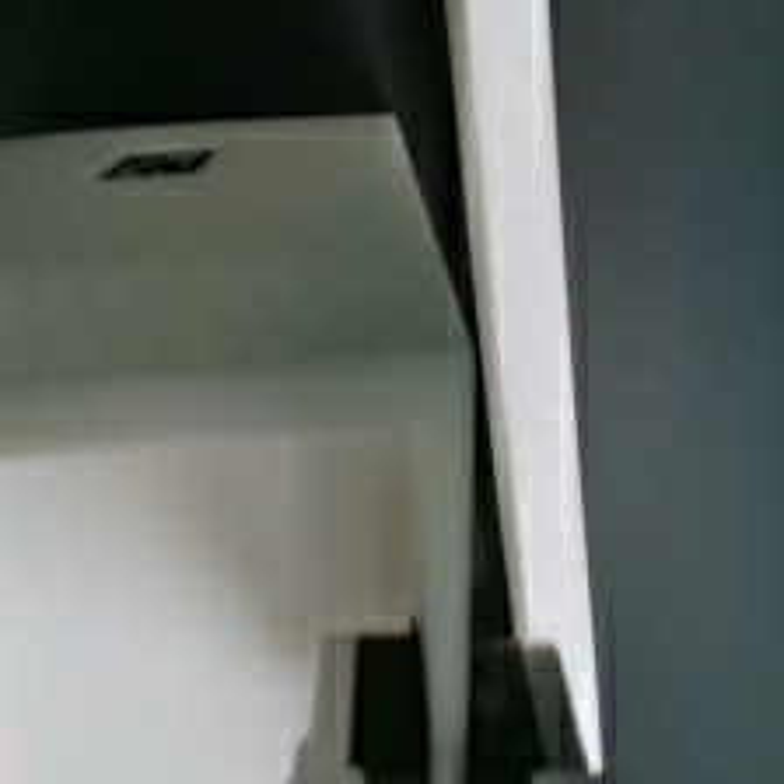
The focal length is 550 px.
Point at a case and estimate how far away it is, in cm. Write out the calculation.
Pixel: (519, 351)
Endpoints: (489, 387), (573, 381)
Span in the image = sqrt((573 - 489)**2 + (387 - 381)**2) = 84 px
Actual span ~ 2.5 cm
Distance from the camera = focal length * actual span / span in the image = 550 * 2.5 / 84 = 16.4 cm
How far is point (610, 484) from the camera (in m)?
0.204
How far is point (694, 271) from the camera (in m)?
0.190
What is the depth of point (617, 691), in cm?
22.3
